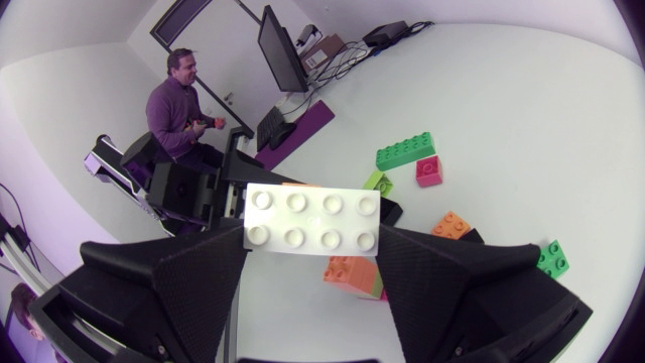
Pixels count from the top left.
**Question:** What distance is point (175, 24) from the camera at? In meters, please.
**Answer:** 1.930

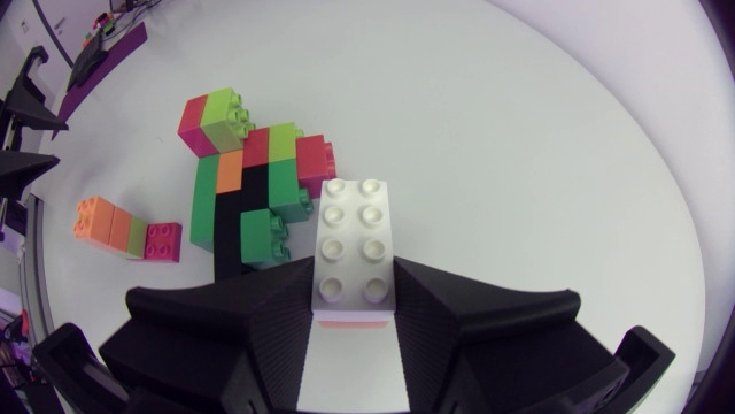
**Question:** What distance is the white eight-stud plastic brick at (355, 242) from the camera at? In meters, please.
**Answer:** 0.108

